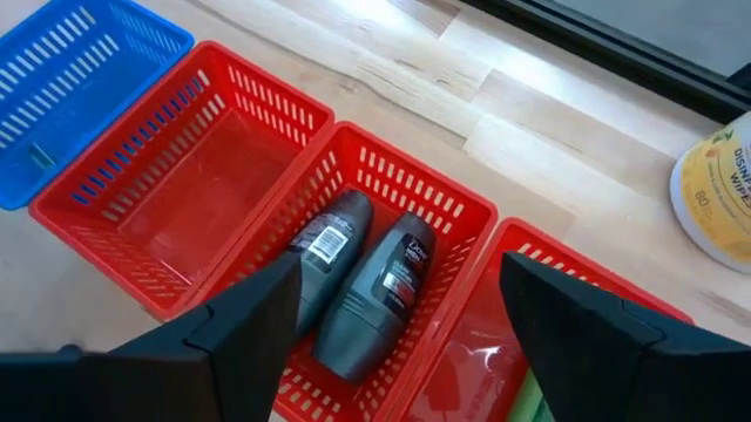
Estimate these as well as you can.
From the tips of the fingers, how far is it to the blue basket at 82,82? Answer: approx 33.2 cm
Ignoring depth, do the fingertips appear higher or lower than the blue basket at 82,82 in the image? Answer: lower
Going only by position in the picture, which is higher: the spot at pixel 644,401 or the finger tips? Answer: the finger tips
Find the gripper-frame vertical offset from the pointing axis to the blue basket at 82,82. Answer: up by 4.5 cm
